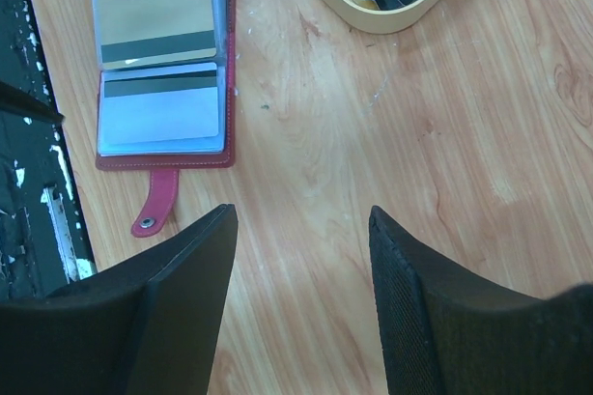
fingertips to the dark red card holder @ (163,165) along approach axis (m) ... 0.110
the dark red card holder @ (163,165) lateral side ... left
